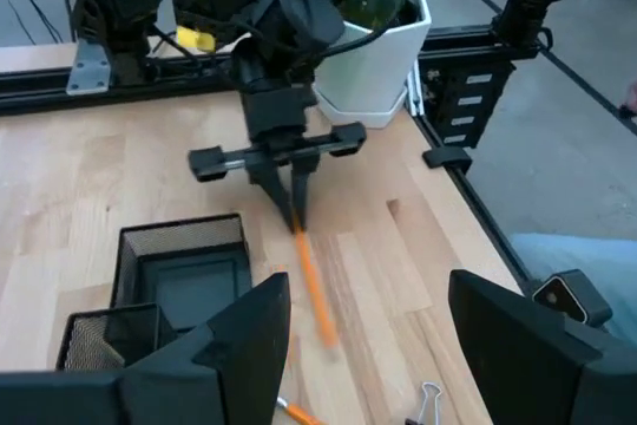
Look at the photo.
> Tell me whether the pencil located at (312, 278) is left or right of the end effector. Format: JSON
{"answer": "left"}
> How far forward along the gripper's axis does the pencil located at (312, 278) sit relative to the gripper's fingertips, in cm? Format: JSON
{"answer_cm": 22.4}
